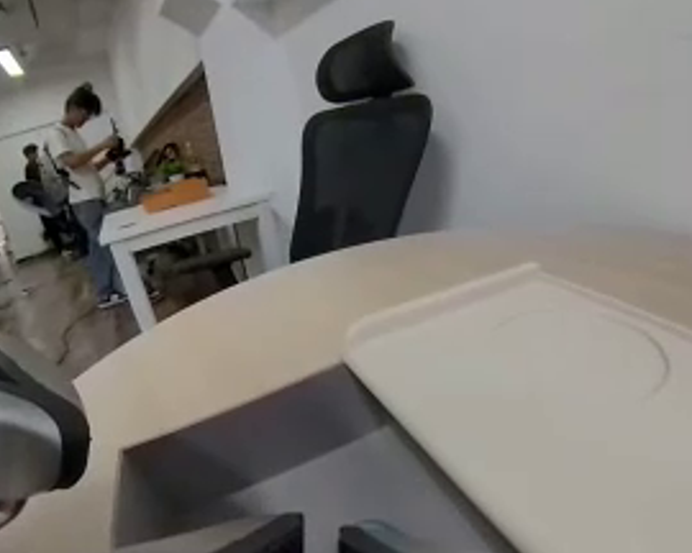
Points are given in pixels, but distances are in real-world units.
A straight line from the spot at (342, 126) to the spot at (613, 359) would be 109.5 cm long.
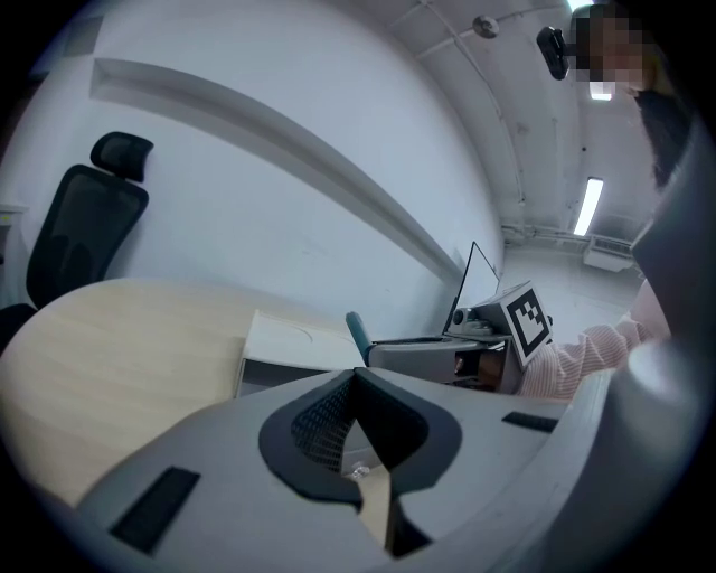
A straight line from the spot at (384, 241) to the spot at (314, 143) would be 73.2 cm long.
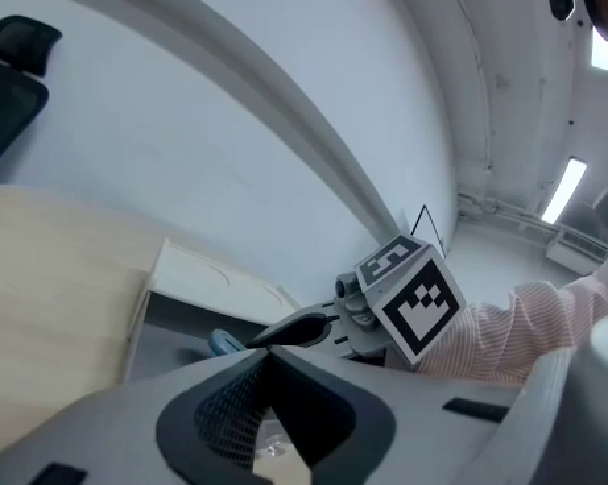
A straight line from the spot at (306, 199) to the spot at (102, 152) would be 98.4 cm long.
